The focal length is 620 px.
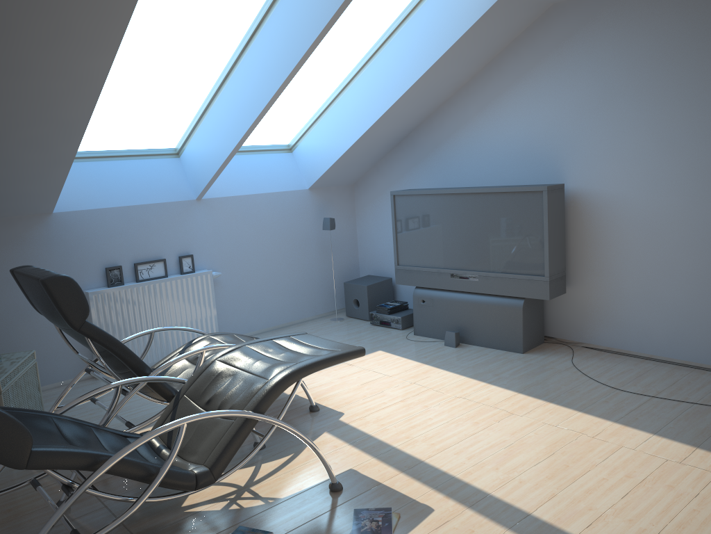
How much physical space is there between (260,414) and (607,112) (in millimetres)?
3747

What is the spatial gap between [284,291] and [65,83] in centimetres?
353

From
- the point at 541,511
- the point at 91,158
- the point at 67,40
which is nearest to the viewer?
the point at 541,511

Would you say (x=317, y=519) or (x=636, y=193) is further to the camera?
(x=636, y=193)

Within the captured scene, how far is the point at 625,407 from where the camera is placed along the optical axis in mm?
4116

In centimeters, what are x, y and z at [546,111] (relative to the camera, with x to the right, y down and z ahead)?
(167, -135, 536)

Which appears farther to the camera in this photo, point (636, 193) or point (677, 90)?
point (636, 193)

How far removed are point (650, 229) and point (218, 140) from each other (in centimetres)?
373

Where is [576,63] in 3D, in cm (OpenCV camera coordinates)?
(183, -168, 509)

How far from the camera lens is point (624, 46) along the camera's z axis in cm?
478

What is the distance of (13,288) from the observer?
16.7 feet

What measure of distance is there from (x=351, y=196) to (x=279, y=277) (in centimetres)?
138

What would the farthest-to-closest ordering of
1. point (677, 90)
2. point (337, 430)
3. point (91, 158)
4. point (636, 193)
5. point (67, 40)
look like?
point (91, 158) > point (636, 193) > point (677, 90) > point (337, 430) > point (67, 40)

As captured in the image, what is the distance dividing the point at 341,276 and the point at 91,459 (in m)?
5.04

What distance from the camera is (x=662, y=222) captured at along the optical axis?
4.77 m

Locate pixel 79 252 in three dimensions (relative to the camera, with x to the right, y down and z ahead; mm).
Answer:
(-2422, -131, 5403)

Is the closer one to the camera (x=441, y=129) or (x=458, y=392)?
(x=458, y=392)

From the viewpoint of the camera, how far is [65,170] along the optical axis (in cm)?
470

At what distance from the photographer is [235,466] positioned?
296 cm

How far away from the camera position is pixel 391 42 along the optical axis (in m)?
5.68

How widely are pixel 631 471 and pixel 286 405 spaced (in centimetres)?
187

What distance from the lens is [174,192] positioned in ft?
19.7

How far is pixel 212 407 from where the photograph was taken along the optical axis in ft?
10.6
